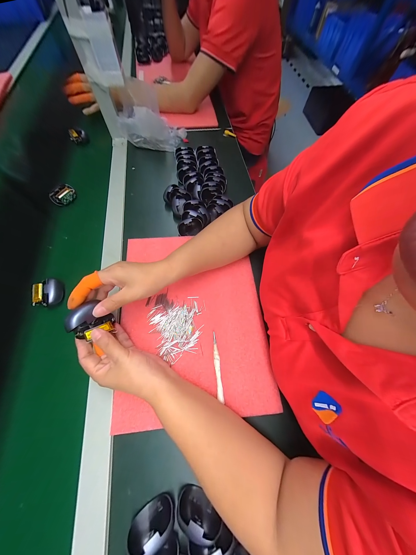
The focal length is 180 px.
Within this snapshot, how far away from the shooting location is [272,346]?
25.6cm

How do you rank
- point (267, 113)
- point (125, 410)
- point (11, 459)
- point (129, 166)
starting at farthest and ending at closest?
point (267, 113)
point (129, 166)
point (11, 459)
point (125, 410)

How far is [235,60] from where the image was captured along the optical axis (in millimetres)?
551

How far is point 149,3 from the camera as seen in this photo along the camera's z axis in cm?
77.4

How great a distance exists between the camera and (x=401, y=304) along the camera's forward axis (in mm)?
151

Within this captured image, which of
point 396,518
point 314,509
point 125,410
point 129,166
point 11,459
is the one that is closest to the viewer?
point 396,518

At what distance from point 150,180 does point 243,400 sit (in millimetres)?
558

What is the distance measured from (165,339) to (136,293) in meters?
0.104

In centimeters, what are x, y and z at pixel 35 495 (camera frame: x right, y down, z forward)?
(-31.5, 39.9, 32.8)

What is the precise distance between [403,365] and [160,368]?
0.257 m

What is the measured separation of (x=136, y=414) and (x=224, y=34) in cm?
91.7

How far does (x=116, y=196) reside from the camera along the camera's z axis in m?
0.471

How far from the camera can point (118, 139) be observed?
557 millimetres

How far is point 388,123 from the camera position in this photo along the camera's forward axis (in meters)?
0.144

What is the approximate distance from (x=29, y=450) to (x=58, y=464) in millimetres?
66

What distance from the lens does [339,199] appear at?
0.180m

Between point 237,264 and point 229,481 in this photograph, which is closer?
point 229,481

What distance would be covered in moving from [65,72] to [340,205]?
4.413ft

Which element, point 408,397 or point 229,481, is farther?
point 229,481

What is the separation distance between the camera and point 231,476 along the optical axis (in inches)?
7.91

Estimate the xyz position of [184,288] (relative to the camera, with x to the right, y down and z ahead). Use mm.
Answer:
(-48, 22, 359)

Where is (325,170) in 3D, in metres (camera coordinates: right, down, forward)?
(0.119, -0.108, 0.182)
